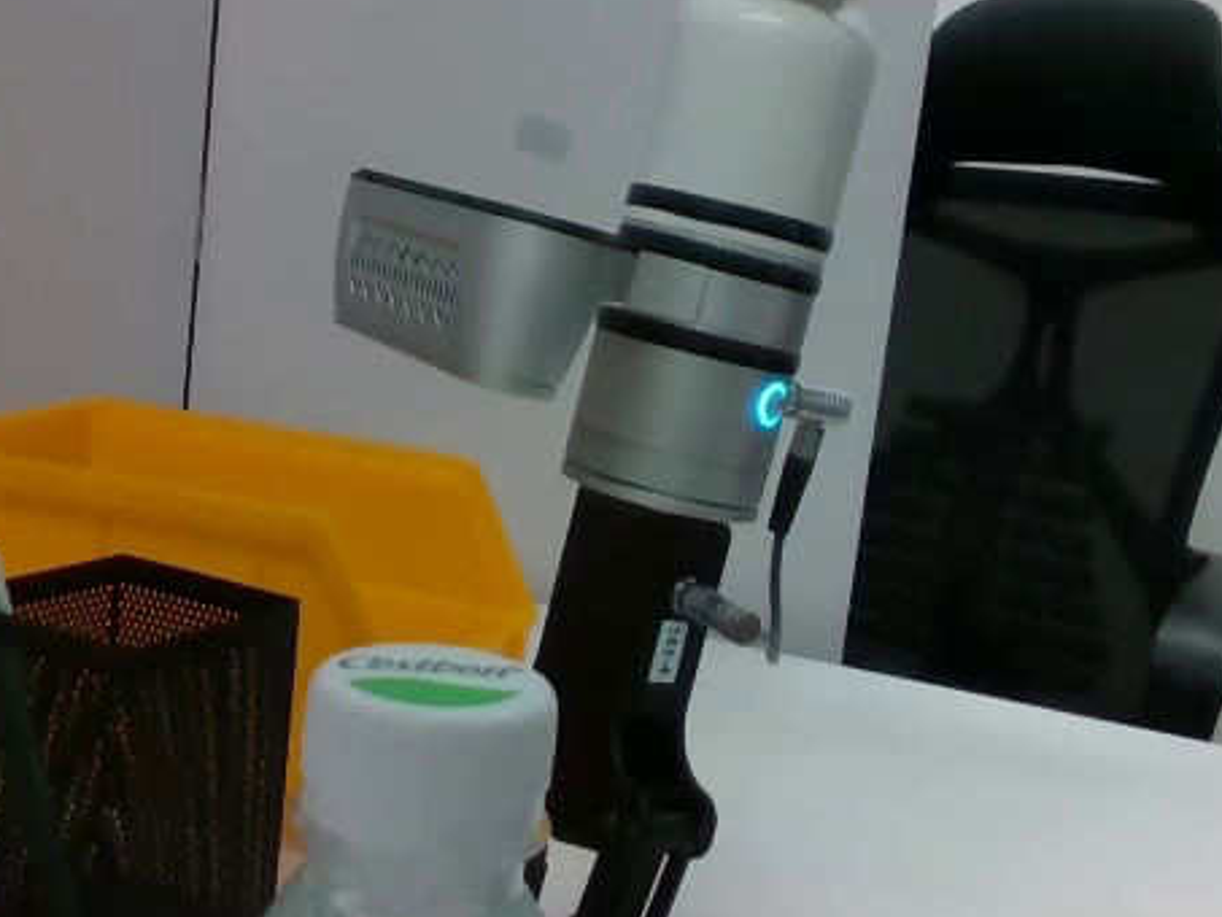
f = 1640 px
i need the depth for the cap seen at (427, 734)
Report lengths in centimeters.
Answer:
The cap seen at (427, 734) sits about 19.2 centimeters away.
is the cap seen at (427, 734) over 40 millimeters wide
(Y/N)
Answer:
N
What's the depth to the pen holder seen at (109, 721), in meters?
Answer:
It's 0.427 meters away.
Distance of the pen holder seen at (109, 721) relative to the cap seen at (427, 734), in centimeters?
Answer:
They're about 26.1 centimeters apart.
